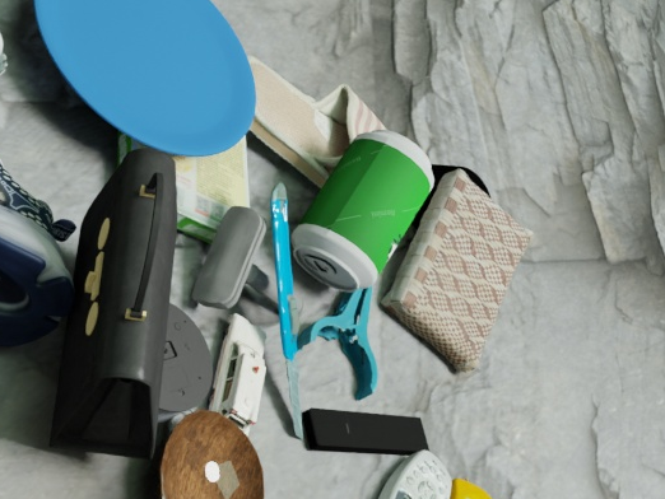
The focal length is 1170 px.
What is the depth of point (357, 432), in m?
1.036
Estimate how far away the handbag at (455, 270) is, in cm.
120.3
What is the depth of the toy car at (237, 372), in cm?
95.3
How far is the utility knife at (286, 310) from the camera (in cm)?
98.6
